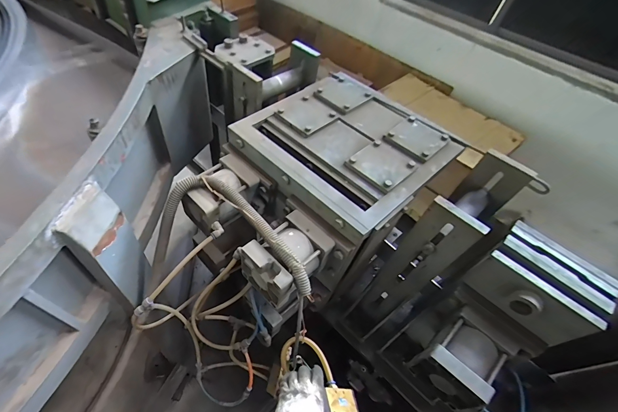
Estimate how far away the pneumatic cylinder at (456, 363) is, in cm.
70.2
